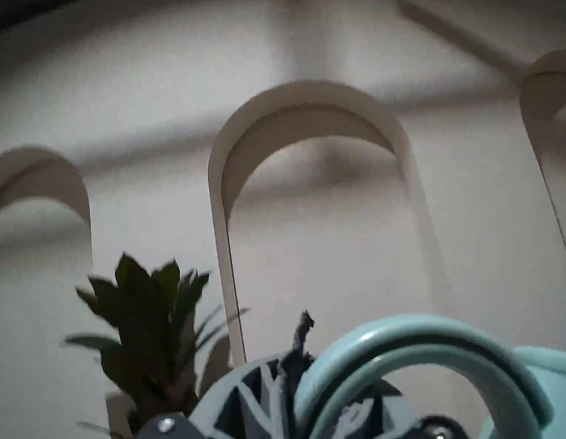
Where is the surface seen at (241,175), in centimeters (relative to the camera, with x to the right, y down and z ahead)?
(-19.6, -21.0, 173.1)

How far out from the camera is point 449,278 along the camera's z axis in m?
1.29

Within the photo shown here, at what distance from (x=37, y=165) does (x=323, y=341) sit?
1660mm

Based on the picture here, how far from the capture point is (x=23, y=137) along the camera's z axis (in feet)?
5.57

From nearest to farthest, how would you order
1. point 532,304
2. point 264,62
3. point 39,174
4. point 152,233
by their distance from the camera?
1. point 532,304
2. point 152,233
3. point 264,62
4. point 39,174

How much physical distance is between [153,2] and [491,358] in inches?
87.46

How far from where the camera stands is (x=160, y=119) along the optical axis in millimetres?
1620

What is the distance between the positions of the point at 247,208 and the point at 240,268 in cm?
27.7

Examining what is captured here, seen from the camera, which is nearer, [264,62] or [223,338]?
[223,338]

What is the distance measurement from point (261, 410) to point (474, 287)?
1.40 metres

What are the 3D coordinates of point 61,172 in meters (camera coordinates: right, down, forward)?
(-1.108, -0.247, 1.787)

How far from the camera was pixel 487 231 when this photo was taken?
1316mm

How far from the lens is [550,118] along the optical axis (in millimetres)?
1647

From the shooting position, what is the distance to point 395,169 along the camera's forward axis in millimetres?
1623

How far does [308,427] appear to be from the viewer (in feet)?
0.28

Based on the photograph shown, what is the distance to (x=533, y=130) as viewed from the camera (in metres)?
1.64

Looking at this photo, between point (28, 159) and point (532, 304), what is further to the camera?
point (28, 159)

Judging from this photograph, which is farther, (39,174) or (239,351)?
(39,174)

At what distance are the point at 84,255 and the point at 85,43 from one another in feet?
3.56

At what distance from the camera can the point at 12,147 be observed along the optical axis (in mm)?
1691

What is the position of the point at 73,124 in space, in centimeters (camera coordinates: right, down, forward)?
(-97.5, -45.1, 167.3)

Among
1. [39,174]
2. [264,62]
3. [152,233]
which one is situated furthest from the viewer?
[39,174]

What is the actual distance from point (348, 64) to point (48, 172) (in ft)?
5.10
